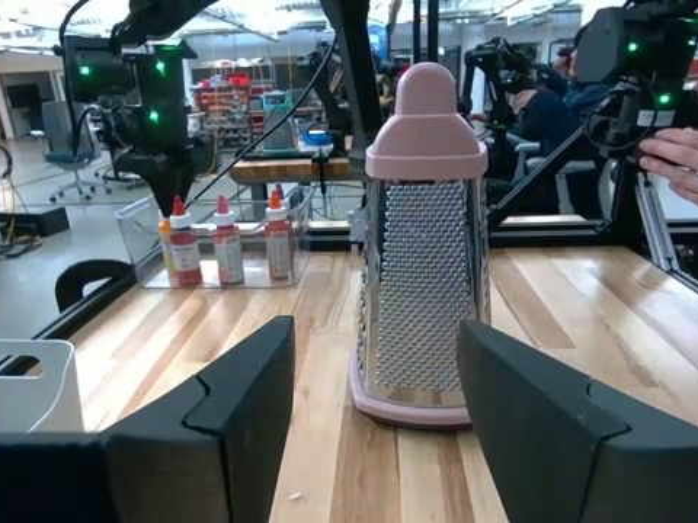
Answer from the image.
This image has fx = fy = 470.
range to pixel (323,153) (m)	1.97
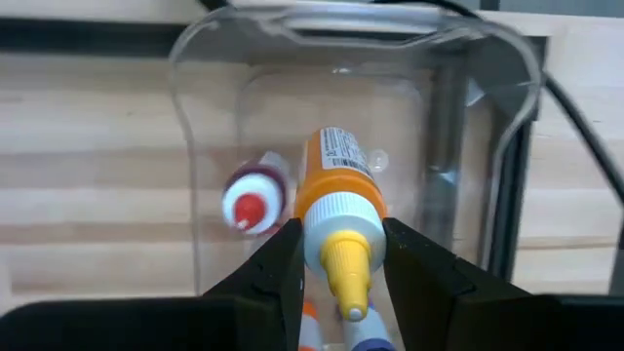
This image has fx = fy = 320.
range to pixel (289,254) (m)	0.08
